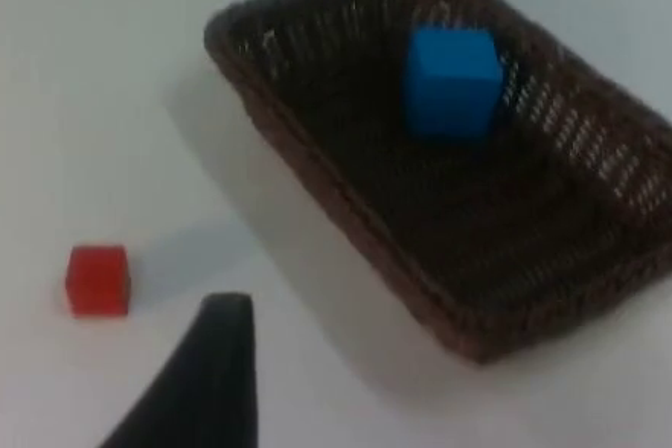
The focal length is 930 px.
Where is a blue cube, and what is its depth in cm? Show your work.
Pixel: (453, 80)
Opposite edges: (447, 139), (460, 27)
Size in the image = √((460 − 447)² + (139 − 27)²) = 113 px
Actual size ≈ 7.1 cm
Depth = focal length × actual size / size in the image = 930 × 7.1 / 113 = 58.4 cm
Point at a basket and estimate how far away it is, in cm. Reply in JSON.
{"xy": [304, 160], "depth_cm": 50.2}
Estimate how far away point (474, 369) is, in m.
0.479
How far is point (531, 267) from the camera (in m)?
0.514
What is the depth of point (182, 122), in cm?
62.2
